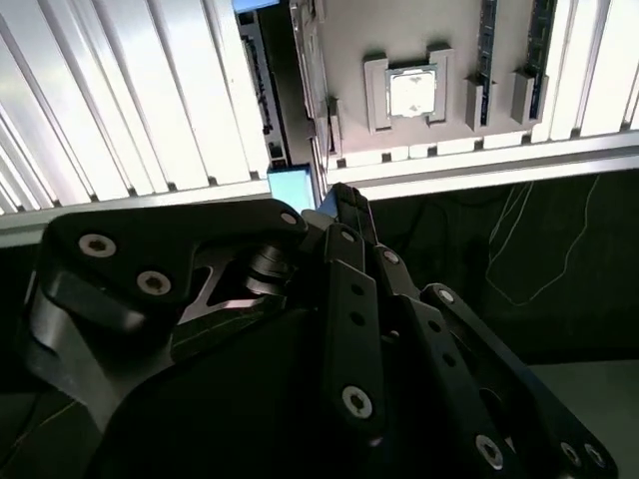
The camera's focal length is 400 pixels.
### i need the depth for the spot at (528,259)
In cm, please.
146 cm

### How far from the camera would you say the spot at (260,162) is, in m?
0.35 m

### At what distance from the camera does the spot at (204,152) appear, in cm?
35 cm

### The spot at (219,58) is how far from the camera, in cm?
31 cm

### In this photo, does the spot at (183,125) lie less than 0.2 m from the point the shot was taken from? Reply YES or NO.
NO

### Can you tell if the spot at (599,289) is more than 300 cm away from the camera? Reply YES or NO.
NO

